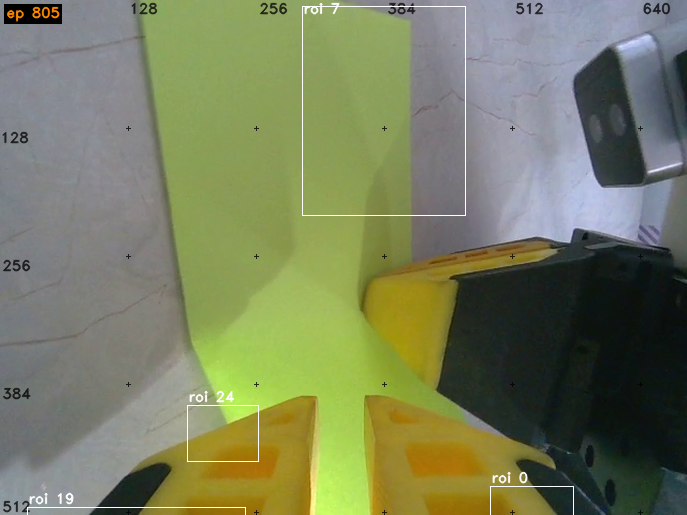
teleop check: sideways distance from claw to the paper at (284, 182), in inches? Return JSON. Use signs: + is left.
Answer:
{"left_in": 0.6}
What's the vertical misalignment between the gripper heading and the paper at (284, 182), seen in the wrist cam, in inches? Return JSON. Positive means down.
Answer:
{"down_in": -1.5}
